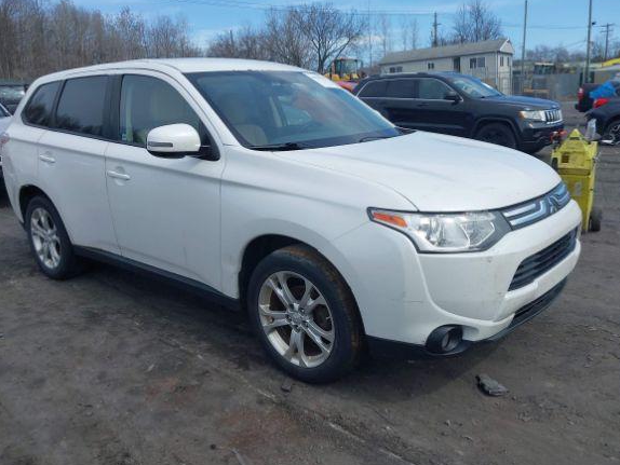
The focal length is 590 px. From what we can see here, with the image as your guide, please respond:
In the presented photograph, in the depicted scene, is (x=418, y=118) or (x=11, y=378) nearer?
(x=11, y=378)

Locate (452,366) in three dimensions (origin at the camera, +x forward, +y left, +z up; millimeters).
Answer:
(3634, -876, -826)

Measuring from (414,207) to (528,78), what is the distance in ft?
171

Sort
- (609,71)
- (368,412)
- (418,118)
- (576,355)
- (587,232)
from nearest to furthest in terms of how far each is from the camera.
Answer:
(368,412)
(576,355)
(587,232)
(418,118)
(609,71)

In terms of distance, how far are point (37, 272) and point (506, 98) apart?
934cm

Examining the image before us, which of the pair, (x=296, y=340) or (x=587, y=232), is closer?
(x=296, y=340)

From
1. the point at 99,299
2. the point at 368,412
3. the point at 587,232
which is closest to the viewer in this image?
the point at 368,412

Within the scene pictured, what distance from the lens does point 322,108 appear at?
4.29 meters

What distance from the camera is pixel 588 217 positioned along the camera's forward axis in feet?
21.2

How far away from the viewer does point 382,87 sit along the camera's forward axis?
496 inches

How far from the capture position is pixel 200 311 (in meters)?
4.60

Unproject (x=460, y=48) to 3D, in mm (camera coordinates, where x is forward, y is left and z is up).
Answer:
(59939, -15367, 18838)

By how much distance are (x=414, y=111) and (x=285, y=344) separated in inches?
368

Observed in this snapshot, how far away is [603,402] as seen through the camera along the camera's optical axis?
3.21 m

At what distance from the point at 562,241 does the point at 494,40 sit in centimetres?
6376

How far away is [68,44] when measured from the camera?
5449 centimetres

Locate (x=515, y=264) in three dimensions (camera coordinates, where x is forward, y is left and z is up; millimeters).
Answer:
(2930, -1024, -161)

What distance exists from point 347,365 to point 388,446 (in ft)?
1.62

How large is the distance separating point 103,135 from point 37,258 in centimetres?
177

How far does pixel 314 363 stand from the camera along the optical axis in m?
3.37

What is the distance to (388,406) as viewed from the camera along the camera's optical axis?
10.6 ft

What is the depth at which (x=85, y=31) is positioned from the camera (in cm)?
5462
